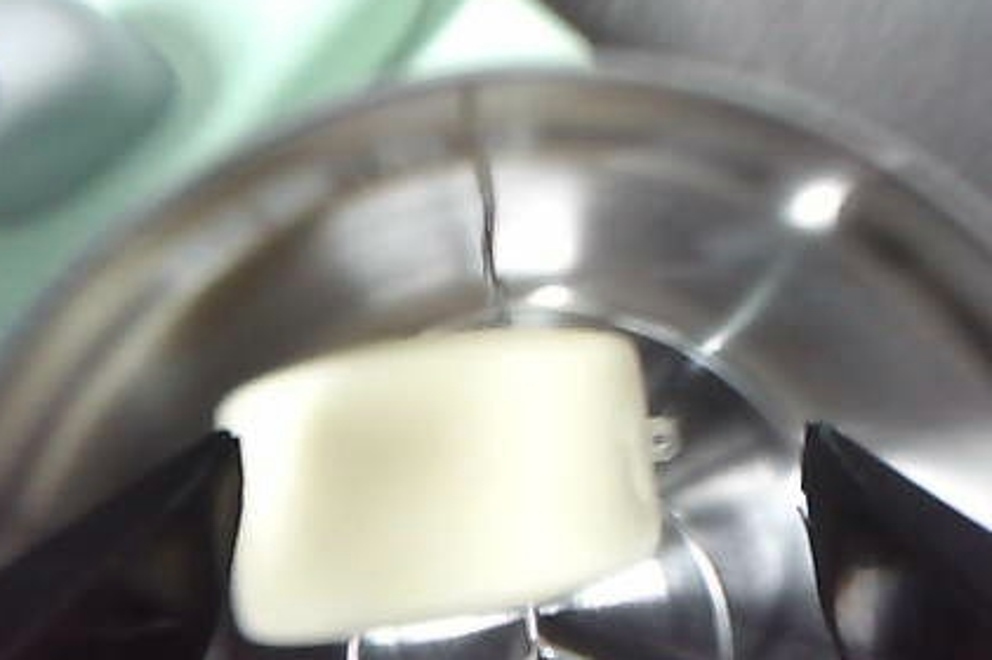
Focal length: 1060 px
Suppose a robot must pull the steamer at pixel x=976, y=305, not push it, so it lines up with the image centre. Which side of the steamer at pixel x=976, y=305 should the gripper hold, right or left?
left
Sweeping across the image from its right edge, which of the steamer at pixel x=976, y=305 or the smooth plain bun at pixel x=444, y=477 would the gripper draw level with first?
the steamer
